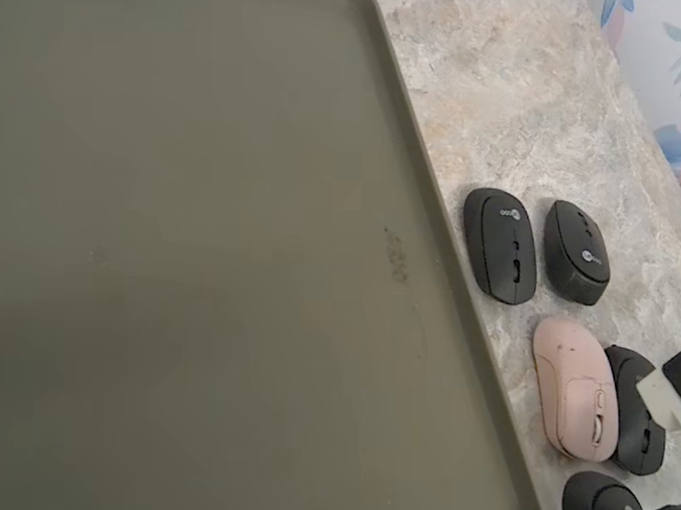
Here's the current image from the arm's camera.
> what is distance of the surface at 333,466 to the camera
about 15.0 centimeters
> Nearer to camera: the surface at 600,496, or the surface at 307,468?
the surface at 307,468
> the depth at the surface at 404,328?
about 17.4 centimeters
